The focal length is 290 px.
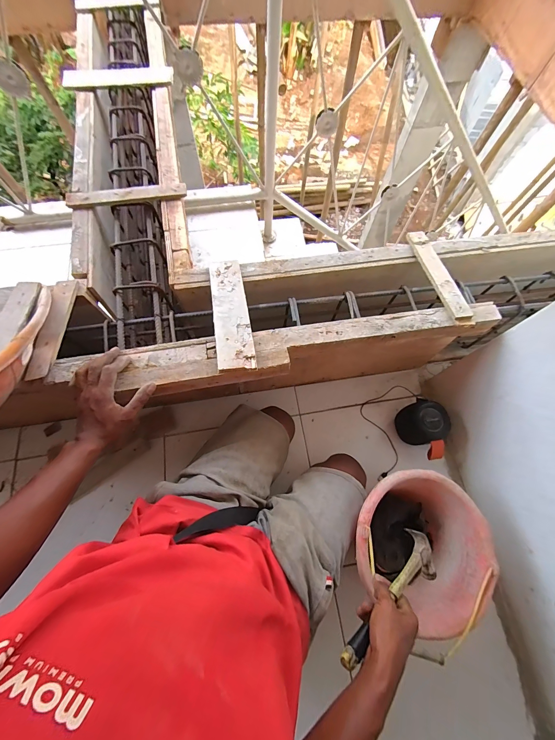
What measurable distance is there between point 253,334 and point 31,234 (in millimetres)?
1327

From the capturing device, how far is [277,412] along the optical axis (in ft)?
2.56

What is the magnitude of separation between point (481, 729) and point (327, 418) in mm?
770

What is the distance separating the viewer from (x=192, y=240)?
1.25 m

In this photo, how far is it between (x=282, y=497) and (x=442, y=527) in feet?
1.31

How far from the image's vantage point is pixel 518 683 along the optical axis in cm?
67.7

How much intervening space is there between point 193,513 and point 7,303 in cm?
55.9

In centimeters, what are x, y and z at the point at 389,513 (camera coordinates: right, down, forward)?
(27.3, 35.0, 71.2)

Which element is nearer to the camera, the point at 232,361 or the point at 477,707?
the point at 232,361

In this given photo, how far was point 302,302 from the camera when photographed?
70.1 centimetres

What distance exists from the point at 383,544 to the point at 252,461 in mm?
391

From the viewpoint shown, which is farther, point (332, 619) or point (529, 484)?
point (332, 619)

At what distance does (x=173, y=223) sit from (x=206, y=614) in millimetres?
779

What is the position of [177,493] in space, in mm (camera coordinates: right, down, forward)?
(-180, 223, 528)

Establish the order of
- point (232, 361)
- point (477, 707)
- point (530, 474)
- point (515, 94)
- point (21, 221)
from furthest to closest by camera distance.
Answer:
1. point (515, 94)
2. point (21, 221)
3. point (477, 707)
4. point (530, 474)
5. point (232, 361)

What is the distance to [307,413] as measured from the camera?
0.88 meters

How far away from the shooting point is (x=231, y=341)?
56.8 centimetres

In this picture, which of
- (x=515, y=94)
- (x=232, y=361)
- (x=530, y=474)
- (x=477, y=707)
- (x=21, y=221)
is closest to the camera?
(x=232, y=361)

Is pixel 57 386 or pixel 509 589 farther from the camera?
pixel 509 589

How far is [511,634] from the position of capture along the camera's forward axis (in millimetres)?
717

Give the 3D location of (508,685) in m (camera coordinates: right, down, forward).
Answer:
(0.538, 0.734, 0.680)

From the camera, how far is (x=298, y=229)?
1.55 m

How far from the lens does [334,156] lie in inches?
86.83
